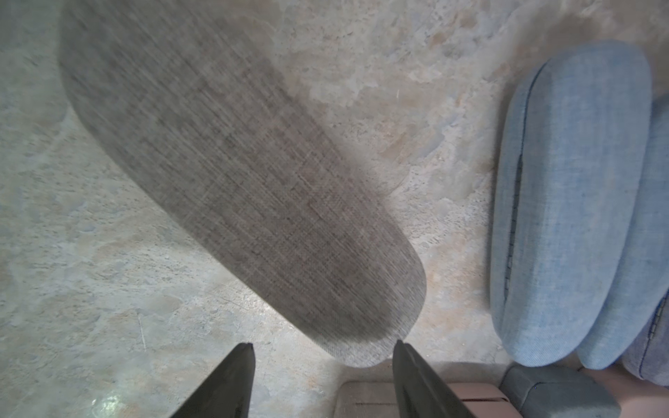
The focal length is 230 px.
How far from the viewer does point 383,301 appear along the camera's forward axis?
99 mm

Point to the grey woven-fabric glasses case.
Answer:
(236, 182)

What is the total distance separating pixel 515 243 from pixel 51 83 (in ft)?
0.78

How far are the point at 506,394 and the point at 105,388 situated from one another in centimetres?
27.7

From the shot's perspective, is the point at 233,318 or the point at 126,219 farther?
the point at 233,318

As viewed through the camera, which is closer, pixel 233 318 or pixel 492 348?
pixel 233 318

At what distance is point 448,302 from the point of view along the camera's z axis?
0.517ft

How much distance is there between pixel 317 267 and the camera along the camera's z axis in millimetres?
89

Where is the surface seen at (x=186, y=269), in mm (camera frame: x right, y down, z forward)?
(-74, 25, 126)

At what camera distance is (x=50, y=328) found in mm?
123

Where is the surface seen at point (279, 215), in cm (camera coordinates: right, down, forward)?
(-1.6, -0.1, 8.3)

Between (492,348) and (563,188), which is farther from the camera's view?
(492,348)

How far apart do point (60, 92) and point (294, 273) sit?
4.80 inches

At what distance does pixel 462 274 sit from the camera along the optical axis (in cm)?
15.3

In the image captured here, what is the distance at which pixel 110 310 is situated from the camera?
12.6 centimetres

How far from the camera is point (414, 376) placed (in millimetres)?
72

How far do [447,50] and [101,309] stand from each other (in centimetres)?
21.9

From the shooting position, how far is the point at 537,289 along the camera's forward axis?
12.9cm
